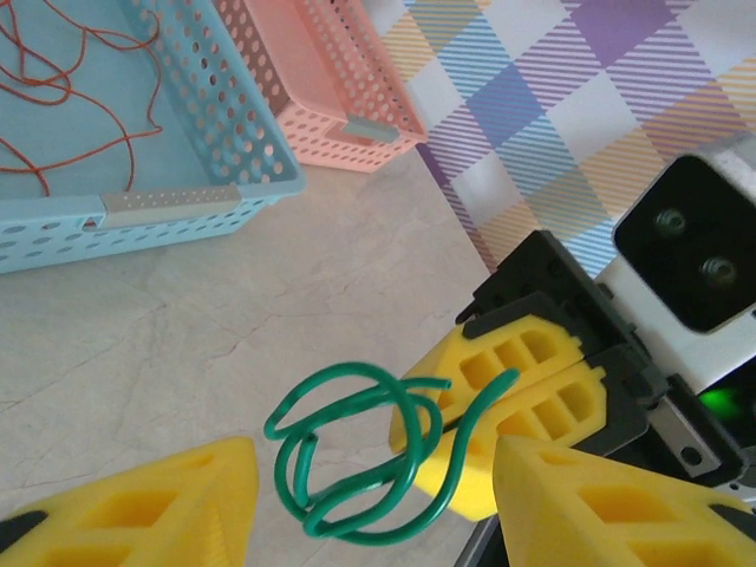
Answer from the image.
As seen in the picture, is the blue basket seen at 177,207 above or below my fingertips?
above

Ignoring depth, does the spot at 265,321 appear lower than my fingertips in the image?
no

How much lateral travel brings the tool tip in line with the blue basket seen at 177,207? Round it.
left 0.10m

